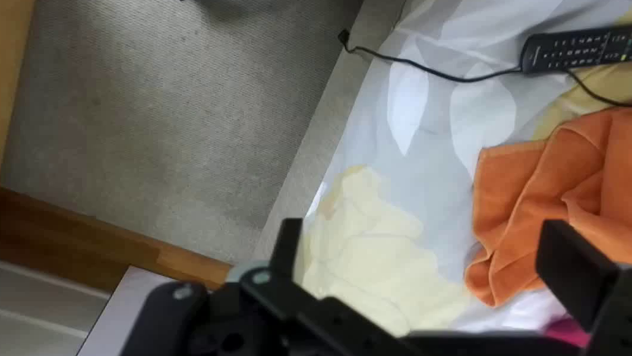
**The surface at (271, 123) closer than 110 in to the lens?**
Yes

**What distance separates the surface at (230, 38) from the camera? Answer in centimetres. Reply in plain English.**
The distance between the lens and the surface at (230, 38) is 117.0 cm.

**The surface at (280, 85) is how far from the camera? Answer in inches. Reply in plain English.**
The camera sees the surface at (280, 85) at a depth of 48.1 in.

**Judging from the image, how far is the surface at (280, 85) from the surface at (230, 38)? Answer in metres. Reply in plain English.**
The distance separating the surface at (280, 85) and the surface at (230, 38) is roughly 0.175 m.

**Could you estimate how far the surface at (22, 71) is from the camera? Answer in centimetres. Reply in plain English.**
The camera sees the surface at (22, 71) at a depth of 117.1 cm.

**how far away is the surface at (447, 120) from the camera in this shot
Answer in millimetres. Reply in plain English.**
The camera sees the surface at (447, 120) at a depth of 584 mm.

